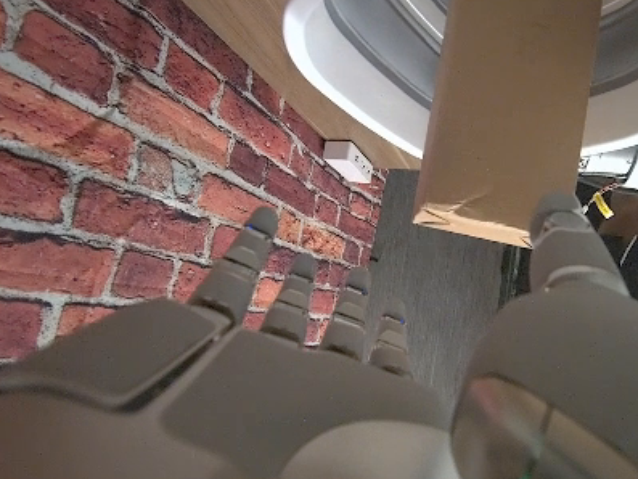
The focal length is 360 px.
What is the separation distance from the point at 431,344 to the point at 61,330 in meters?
1.642

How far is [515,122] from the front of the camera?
20.4cm

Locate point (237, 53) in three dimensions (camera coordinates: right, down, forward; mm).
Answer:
(-126, -282, 653)

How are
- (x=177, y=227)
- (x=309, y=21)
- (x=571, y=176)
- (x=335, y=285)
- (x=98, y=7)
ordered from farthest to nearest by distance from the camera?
(x=335, y=285) > (x=177, y=227) > (x=98, y=7) > (x=309, y=21) > (x=571, y=176)

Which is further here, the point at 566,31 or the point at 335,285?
the point at 335,285

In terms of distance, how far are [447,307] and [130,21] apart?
5.479 feet

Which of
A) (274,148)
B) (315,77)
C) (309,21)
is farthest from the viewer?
(274,148)

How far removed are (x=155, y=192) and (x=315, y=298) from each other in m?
0.471

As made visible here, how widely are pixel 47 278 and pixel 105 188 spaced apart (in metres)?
0.113

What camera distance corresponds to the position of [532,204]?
0.198 meters

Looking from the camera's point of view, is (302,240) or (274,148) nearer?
(274,148)

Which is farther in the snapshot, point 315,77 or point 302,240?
point 302,240

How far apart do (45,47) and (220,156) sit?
23.3 centimetres

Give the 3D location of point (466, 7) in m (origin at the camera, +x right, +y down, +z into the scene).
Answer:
(0.092, -0.132, 0.215)

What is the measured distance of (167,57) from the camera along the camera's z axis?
559mm

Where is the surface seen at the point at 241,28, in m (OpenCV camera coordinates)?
(-0.106, -0.289, 0.589)

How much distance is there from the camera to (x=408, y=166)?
0.890 meters

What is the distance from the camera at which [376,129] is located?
0.322 m

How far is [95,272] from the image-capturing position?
49.9 centimetres

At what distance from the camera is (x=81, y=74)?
18.98 inches

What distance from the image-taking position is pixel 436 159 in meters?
0.211

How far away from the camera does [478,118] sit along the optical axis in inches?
8.20

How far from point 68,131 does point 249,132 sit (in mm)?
273
